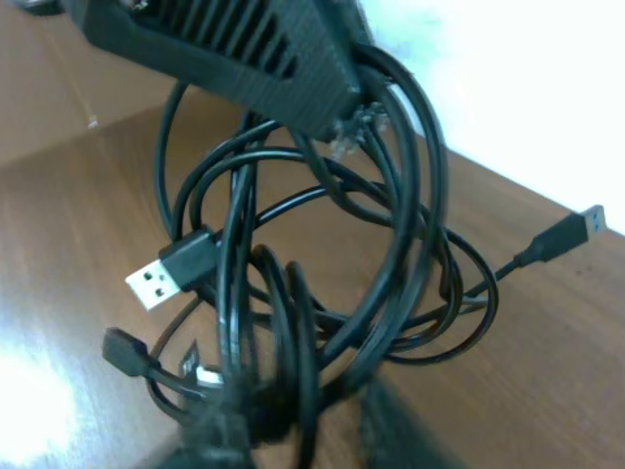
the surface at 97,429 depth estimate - 384 mm.
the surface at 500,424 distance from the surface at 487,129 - 377 mm.
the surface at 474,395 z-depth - 358 mm.
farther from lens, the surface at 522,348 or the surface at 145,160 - The surface at 145,160.
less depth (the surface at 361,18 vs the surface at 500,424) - The surface at 361,18.
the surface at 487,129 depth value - 562 mm.
